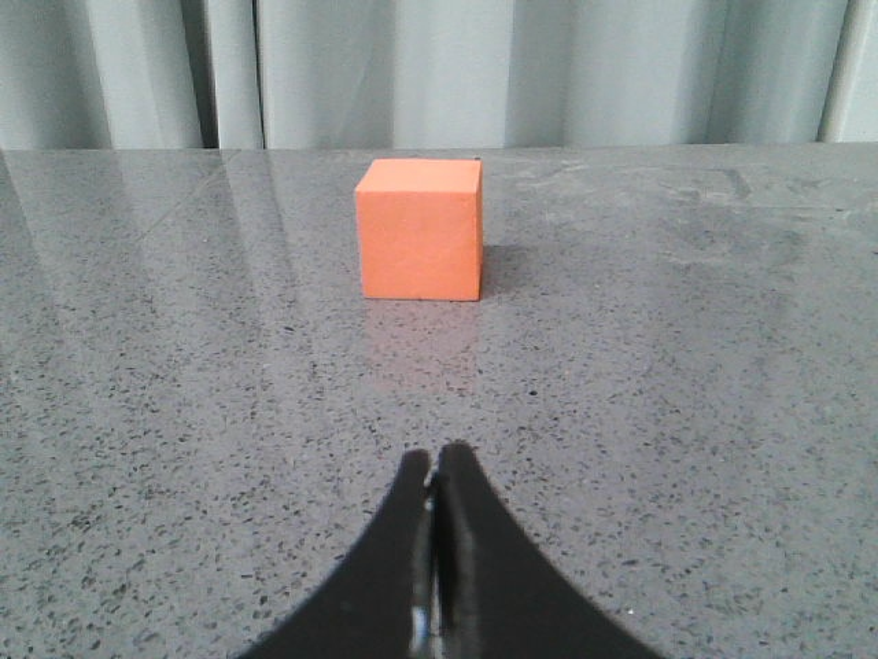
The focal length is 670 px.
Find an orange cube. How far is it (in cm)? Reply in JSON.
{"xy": [419, 206], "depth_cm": 33.3}
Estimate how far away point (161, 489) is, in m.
0.231
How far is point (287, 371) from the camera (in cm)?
29.7
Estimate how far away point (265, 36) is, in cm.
60.6
